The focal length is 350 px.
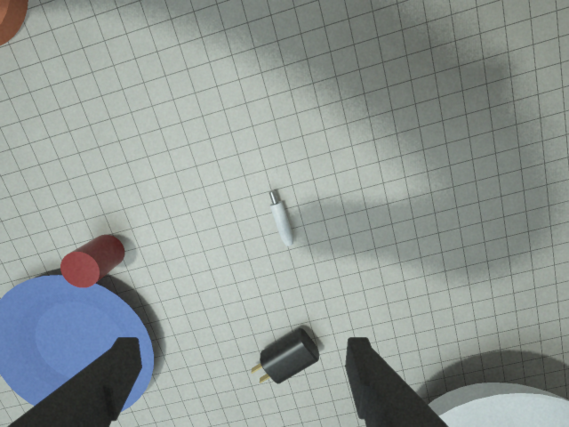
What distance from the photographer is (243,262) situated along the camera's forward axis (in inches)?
12.13

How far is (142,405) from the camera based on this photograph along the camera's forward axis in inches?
13.78

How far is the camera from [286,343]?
1.007 feet

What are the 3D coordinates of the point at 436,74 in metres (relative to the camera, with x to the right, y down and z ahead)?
(0.115, -0.106, 0.265)

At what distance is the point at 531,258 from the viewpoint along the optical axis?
0.299 meters

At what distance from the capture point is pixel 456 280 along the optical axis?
30.7 cm

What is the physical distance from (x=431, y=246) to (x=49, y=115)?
33.4 centimetres

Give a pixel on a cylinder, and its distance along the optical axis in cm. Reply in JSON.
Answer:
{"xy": [92, 261], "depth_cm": 26.6}

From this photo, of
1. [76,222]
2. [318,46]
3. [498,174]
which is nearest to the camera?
[318,46]

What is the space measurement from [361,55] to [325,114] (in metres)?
0.050

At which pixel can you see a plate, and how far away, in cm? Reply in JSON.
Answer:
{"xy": [63, 334], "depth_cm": 32.7}

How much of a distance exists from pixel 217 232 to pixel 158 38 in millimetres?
158

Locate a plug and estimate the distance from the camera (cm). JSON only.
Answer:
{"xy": [281, 219], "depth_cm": 28.6}

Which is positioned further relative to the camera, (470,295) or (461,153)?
(470,295)

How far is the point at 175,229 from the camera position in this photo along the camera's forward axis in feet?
0.991

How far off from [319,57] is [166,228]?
0.187 m

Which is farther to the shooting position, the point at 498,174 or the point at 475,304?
the point at 475,304

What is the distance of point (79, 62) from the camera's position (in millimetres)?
270

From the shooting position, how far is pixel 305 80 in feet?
0.881

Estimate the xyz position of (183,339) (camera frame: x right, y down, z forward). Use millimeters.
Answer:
(-95, 119, 330)
